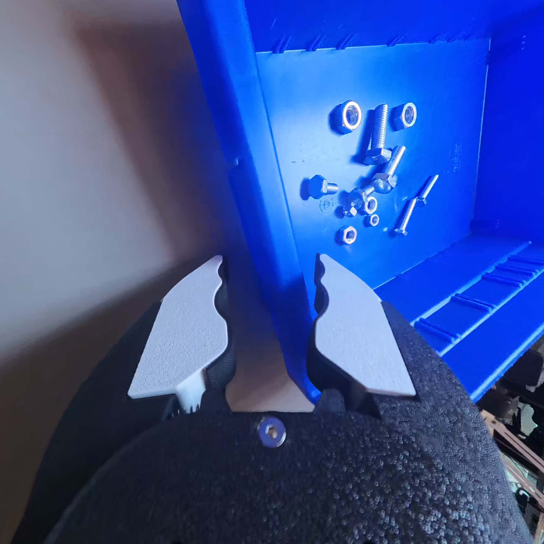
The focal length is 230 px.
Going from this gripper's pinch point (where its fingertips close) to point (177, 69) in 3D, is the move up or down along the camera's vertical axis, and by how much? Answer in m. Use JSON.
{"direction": "up", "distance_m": 0.093}

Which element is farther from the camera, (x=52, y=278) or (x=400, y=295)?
(x=400, y=295)

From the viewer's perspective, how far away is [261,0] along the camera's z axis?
93mm

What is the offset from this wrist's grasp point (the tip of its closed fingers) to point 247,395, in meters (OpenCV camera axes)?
(-0.020, 0.108, 0.040)

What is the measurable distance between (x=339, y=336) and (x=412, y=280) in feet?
0.598

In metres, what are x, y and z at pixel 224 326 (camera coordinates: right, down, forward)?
(-0.017, 0.019, 0.081)

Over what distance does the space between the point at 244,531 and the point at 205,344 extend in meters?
0.045

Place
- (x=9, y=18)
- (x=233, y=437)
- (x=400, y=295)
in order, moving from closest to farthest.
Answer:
(x=233, y=437) → (x=9, y=18) → (x=400, y=295)

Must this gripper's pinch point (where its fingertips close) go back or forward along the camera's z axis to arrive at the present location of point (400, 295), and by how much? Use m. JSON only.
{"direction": "forward", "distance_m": 0.061}

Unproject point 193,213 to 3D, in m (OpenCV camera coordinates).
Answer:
(-0.046, -0.034, 0.133)

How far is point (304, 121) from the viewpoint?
5.77 inches

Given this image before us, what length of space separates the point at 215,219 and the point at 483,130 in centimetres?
28.5

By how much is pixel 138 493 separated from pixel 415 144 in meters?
0.260

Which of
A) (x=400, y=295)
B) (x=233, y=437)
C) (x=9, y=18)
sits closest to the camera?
(x=233, y=437)

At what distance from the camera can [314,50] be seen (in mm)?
137

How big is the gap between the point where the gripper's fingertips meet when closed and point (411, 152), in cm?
16.2

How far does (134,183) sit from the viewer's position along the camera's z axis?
117 millimetres

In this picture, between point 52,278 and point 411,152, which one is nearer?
point 52,278

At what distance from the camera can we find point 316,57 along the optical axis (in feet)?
0.458

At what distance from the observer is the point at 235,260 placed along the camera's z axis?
152 mm

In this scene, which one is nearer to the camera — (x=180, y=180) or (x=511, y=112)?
(x=180, y=180)

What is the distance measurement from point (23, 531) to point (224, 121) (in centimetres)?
11.8

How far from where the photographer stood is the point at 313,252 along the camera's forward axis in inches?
6.92

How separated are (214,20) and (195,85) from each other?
52 millimetres

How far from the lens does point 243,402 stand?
184mm

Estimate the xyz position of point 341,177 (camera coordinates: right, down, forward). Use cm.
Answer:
(5.2, -7.1, 17.1)

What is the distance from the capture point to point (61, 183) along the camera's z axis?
0.105 metres
